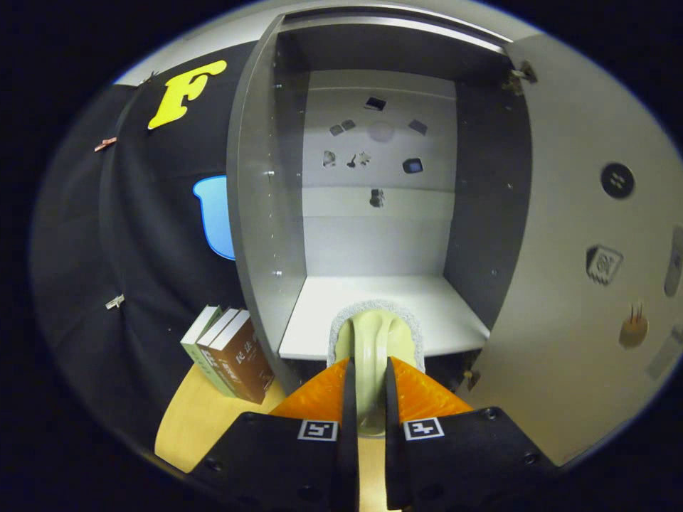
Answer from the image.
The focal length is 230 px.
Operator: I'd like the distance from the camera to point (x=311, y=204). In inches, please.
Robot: It's 19.9 in away.
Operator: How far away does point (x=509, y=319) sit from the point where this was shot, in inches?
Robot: That's 10.1 in.
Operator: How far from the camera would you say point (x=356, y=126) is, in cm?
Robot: I'd say 44.2 cm.
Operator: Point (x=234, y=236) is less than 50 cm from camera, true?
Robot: Yes
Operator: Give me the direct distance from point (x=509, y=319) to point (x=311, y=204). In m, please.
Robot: The distance is about 0.458 m.
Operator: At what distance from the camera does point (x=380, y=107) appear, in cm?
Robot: Somewhere near 42.0 cm.
